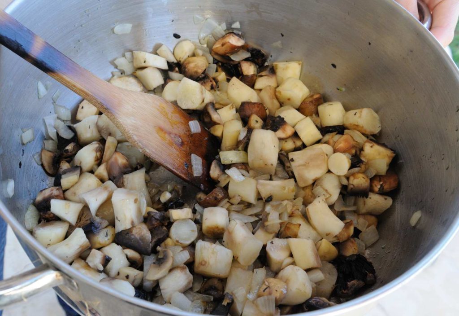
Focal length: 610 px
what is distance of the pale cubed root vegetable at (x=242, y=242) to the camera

approximately 35.9 centimetres

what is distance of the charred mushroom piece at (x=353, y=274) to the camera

approximately 36.0 centimetres

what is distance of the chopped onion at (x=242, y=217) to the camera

approximately 38.8 centimetres

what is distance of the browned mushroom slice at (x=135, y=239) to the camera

approximately 35.7 centimetres

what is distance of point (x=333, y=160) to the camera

approximately 39.7 centimetres

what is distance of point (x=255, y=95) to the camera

approximately 43.9 centimetres

